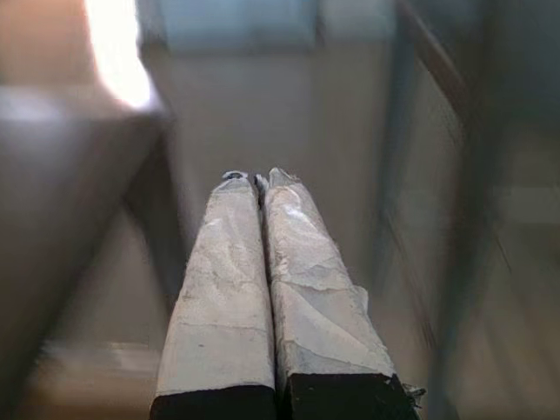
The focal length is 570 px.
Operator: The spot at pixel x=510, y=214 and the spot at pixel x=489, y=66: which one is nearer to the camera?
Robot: the spot at pixel x=489, y=66
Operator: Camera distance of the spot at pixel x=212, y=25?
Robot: approx. 2.155 metres
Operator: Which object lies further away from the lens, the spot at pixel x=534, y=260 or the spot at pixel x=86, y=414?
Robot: the spot at pixel x=534, y=260
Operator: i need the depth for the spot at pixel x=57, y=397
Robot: approx. 0.925 metres
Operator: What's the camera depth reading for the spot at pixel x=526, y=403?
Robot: approx. 0.939 metres
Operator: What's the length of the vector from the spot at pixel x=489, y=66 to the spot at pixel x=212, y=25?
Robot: approx. 1.815 metres
